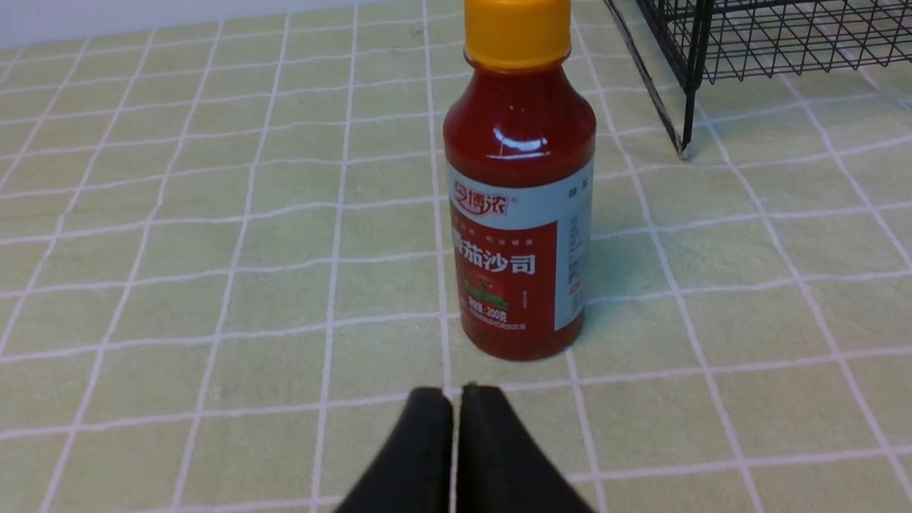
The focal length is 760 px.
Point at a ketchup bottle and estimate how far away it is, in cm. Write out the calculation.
Pixel: (519, 126)
Edges: (445, 148), (593, 148)
Span in the image = 593 − 445 = 148 px
Actual span ≈ 4.7 cm
Distance from the camera = focal length × actual span ÷ span in the image = 760 × 4.7 ÷ 148 = 24.1 cm
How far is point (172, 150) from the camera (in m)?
0.43
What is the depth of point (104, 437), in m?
0.29
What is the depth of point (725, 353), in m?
0.29
